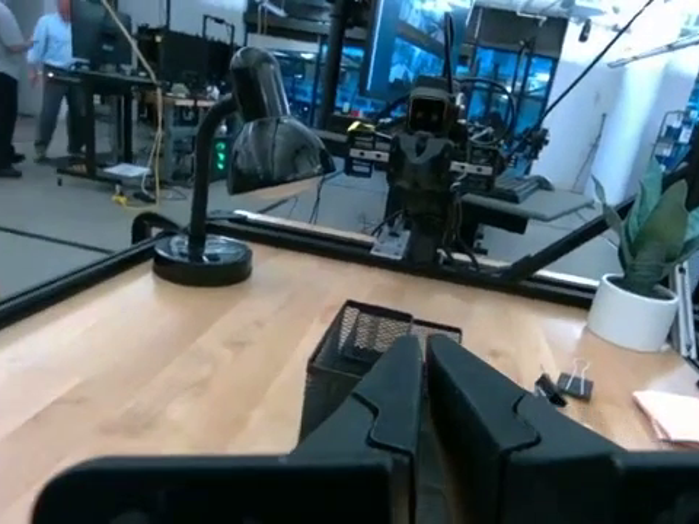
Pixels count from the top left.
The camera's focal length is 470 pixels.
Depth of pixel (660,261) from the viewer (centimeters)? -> About 56.6 cm from the camera.
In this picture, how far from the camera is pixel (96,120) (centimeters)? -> Depth: 397.5 cm.
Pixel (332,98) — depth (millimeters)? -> About 1402 mm from the camera.
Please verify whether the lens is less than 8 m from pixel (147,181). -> yes
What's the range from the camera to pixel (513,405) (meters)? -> It's about 0.069 m away.
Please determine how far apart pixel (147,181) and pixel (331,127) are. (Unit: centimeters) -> I get 303.0 cm.
